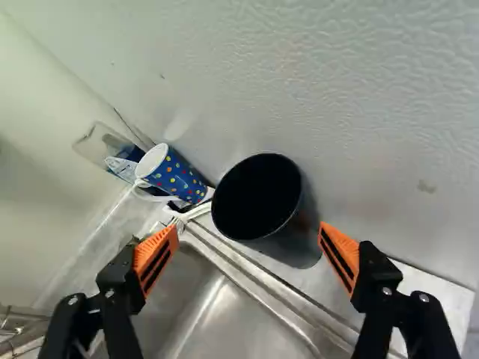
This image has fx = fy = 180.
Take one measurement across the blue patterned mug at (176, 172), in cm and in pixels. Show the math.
True size: about 7.8 cm
Endpoints: (168, 192), (183, 159)
Apparent size = sqrt((183 - 168)^2 + (192 - 159)^2) = 36 px
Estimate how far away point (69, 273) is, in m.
0.406
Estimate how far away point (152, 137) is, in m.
0.405
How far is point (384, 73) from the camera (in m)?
0.071
